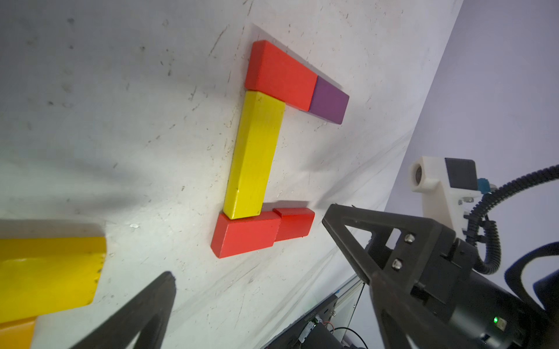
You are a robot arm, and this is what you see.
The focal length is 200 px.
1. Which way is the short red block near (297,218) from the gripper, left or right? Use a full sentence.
For alignment with the short red block near (297,218), the direction of travel is right.
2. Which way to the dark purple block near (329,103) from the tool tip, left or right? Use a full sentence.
To bring the tool in line with the dark purple block near (329,103), nudge it right.
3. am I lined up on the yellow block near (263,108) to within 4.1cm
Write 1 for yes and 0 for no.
0
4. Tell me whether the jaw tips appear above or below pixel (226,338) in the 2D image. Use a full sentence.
In the 2D image, the jaw tips are above pixel (226,338).
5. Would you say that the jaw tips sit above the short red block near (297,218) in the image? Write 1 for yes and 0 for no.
0.
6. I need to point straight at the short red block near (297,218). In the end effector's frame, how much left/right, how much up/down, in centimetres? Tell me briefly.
It's 2.5cm right and 5.0cm down in the gripper's frame.
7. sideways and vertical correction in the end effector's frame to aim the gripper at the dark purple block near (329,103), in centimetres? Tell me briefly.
You'd move 5.1cm right and 5.8cm up.
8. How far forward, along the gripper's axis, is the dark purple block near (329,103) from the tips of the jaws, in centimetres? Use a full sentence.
Moving straight along its axis, the tool tip reaches the level of the dark purple block near (329,103) after 13.1cm.
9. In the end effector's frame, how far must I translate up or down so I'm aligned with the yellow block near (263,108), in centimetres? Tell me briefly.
Move the gripper 6.3cm up.
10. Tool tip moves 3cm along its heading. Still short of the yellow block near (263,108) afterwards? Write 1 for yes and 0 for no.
1
